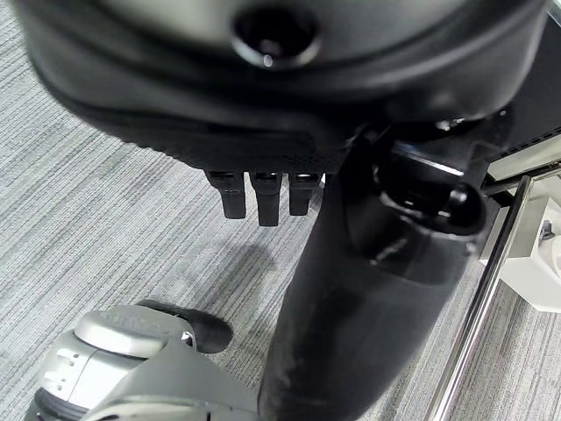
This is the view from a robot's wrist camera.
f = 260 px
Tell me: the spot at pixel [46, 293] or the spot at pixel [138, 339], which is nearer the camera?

spot at pixel [138, 339]

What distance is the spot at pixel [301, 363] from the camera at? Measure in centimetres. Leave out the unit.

7.9

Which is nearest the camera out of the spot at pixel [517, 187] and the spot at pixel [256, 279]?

spot at pixel [256, 279]

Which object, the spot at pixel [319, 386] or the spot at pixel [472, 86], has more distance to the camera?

spot at pixel [319, 386]

